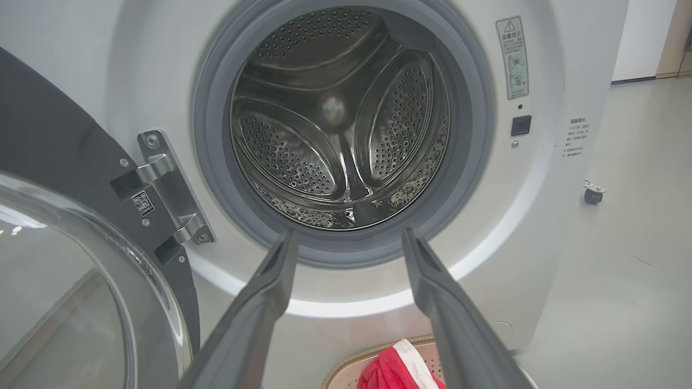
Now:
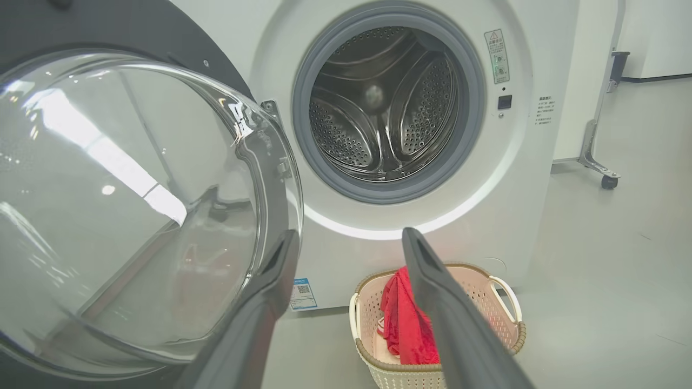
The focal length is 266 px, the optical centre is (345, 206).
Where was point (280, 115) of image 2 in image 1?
[174, 152]
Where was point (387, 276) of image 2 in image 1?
[365, 360]
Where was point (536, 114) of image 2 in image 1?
[565, 143]
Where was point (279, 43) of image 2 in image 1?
[154, 34]
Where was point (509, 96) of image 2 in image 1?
[527, 117]
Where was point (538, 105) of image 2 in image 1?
[569, 130]
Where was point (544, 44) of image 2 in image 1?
[583, 40]
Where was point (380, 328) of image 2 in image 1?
out of view
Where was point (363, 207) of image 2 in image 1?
[323, 276]
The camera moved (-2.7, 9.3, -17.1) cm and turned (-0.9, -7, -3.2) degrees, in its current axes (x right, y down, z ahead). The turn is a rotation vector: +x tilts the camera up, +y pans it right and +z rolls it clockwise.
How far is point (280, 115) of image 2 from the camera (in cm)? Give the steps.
Match in image 1: (174, 152)
Lens distortion: small
Without the rotation = (174, 152) rotated by (0.9, 7, 3.2) degrees = (219, 143)
Disparity in x = 219 - 280 = -61 px
Pixels from centre = 219 - 345 = -126 px
Depth = (focal length × move right - pixels from centre × move ahead) / disparity = (266 × (-2.7) - (-126) × (-17.1)) / (-61) = (-718.2 - 2154.6) / (-61) = -2872.8 / (-61) = 47.1 cm
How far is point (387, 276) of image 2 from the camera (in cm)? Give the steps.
Match in image 1: (365, 360)
Lens distortion: small
Without the rotation = (365, 360) rotated by (0.9, 7, 3.2) degrees = (389, 358)
Disparity in y = 358 - 276 = 82 px
Pixels from centre = 358 - 206 = 152 px
Depth = (focal length × move down - pixels from centre × move ahead) / disparity = (266 × 9.3 - 152 × (-17.1)) / 82 = (2473.8 - (-2599.2)) / 82 = 5073 / 82 = 61.9 cm
